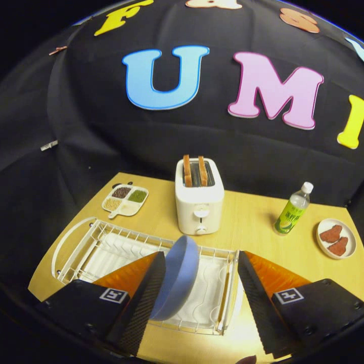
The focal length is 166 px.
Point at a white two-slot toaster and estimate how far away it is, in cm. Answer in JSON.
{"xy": [199, 202], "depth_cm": 38.7}
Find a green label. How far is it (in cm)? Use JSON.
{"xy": [292, 211], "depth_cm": 42.1}
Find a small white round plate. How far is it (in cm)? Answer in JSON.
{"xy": [336, 239], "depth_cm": 43.5}
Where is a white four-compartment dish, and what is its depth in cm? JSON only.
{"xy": [124, 200], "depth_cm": 55.8}
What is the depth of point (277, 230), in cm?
48.5
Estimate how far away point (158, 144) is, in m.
0.63
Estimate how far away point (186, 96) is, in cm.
49.9
